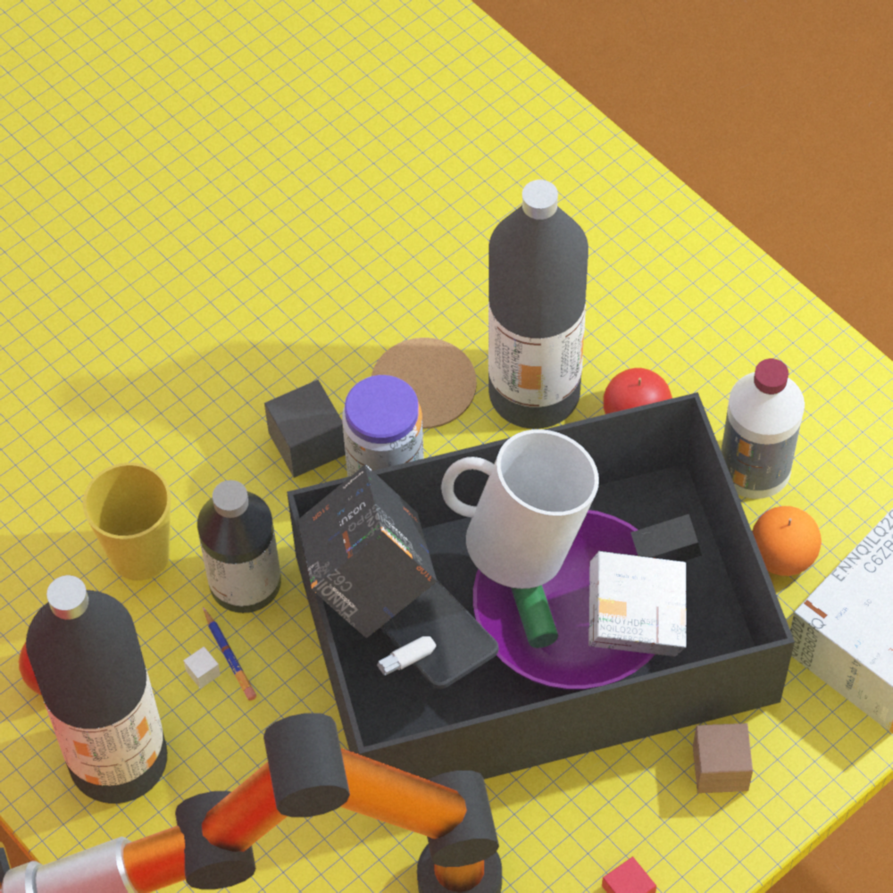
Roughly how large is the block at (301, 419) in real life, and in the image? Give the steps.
Actual size ≈ 7.6 cm
Edges: (289, 391), (322, 464)
Size in the image = √((322 - 289)² + (464 - 391)²) = 80 px
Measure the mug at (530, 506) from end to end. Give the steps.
Actual size ≈ 12.4 cm
Edges: (503, 446), (559, 569)
Size in the image = √((559 - 503)² + (569 - 446)²) = 135 px
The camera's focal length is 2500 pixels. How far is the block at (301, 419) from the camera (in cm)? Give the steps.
Distance from the camera = focal length · actual size / size in the image = 2500 · 7.6 / 80 = 237.5 cm
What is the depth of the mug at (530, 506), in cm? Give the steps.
Distance from the camera = focal length · actual size / size in the image = 2500 · 12.4 / 135 = 229.6 cm
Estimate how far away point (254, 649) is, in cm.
225.5
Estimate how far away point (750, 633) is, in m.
2.250
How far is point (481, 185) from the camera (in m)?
2.520
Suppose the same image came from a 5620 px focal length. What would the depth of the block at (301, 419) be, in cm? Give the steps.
Distance from the camera = focal length · actual size / size in the image = 5620 · 7.6 / 80 = 533.9 cm
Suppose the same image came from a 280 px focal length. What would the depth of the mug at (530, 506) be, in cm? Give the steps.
Distance from the camera = focal length · actual size / size in the image = 280 · 12.4 / 135 = 25.7 cm
